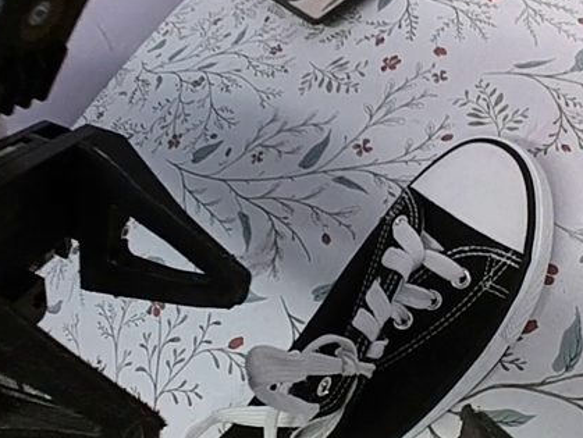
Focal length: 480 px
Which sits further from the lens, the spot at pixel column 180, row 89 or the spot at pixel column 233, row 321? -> spot at pixel column 180, row 89
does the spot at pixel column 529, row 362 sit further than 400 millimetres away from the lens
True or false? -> False
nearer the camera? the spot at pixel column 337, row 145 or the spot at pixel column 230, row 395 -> spot at pixel column 230, row 395
